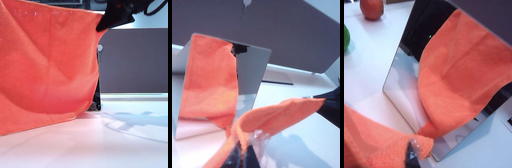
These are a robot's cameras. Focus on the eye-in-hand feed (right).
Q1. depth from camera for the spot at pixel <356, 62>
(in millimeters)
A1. 402mm

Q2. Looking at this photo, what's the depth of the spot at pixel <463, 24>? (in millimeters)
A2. 203mm

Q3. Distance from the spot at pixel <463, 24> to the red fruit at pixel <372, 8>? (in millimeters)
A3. 375mm

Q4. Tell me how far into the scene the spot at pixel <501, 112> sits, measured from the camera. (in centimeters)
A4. 41.2cm

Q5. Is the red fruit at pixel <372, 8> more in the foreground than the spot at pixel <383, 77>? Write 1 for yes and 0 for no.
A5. 0

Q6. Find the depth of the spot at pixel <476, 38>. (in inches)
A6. 7.7in

